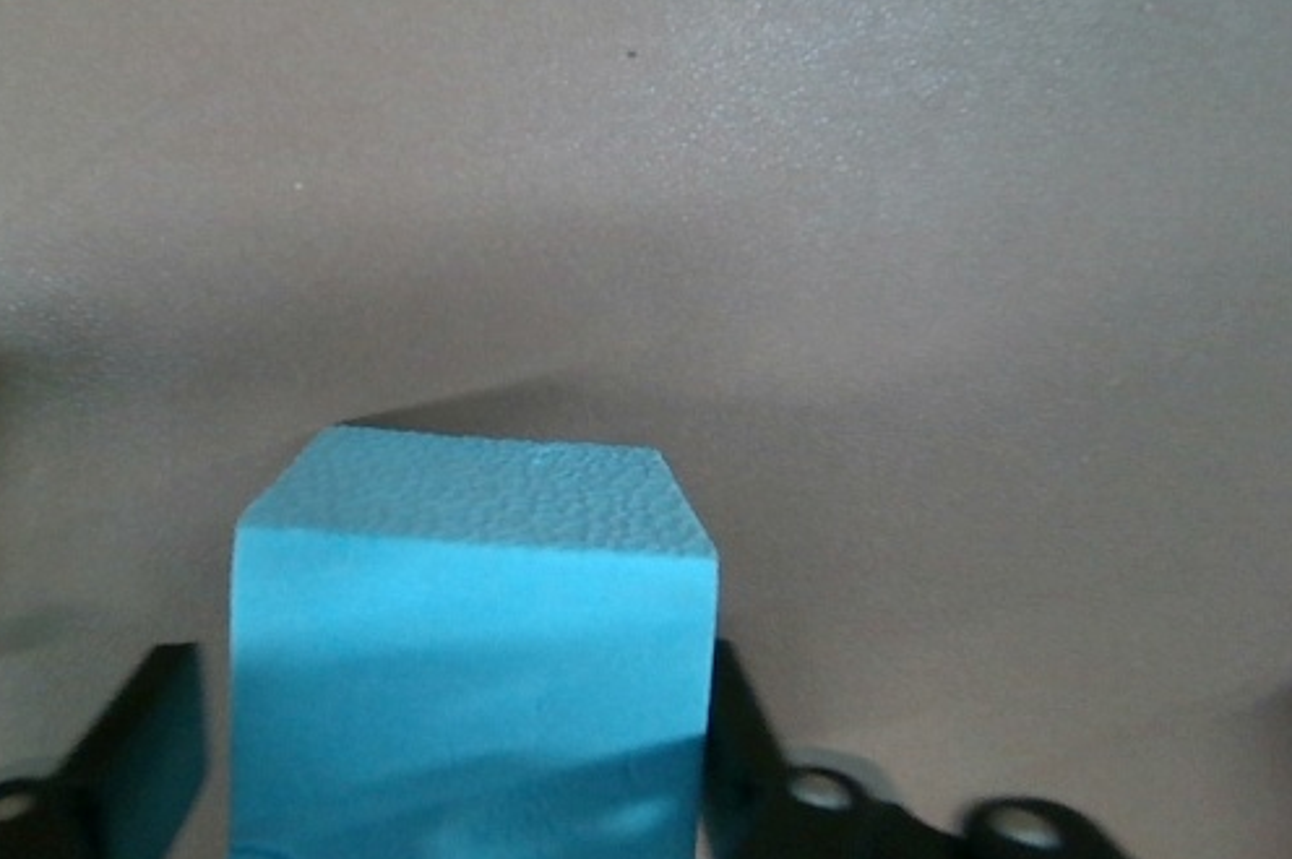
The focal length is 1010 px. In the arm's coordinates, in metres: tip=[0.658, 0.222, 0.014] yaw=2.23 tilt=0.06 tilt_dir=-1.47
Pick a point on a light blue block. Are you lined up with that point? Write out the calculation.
Light blue block: at (472, 618)
Spot straight below the gripper: (444, 670)
Gap right in the image: about 0.008 m
Gap up in the image: about 0.024 m
Image right, in the arm's axes = (cos(yaw), sin(yaw)) = (cos(2.23), sin(2.23)) = (-0.612, 0.790)
Image up, in the arm's axes = (-sin(yaw), cos(yaw)) = (-0.790, -0.612)
Move = gap right * image right + gap up * image up = 0.008 * (-0.612, 0.790) + 0.024 * (-0.790, -0.612) = (-0.024, -0.008) m
New position = tip + move = (0.658, 0.222) + (-0.024, -0.008) = (0.634, 0.214) m
Length of the move = sqrt((-0.024)^2 + (-0.008)^2) = 0.025 m
Lined up (within 0.02 m)? 0.025 >= 0.02, so no
